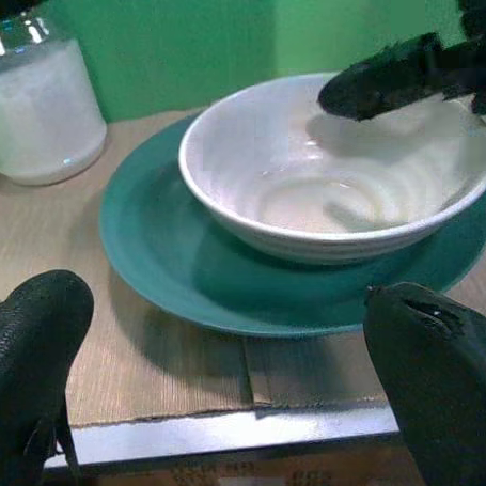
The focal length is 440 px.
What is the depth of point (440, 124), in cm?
22.3
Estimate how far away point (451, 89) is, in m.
0.185
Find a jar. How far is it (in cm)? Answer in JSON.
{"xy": [16, 74], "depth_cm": 30.7}
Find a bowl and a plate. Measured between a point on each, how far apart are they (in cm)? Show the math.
Bowl: pixel (312, 186), depth ≈ 27.1 cm
Plate: pixel (166, 246), depth ≈ 25.6 cm
Gap across the image ≈ 9.8 cm
Depth gap = 27.1 - 25.6 = 1.5 cm
Total distance = √(gap across the image² + depth gap²) = √(9.8² + 1.5²) = 9.9 cm
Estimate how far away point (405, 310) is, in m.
0.082
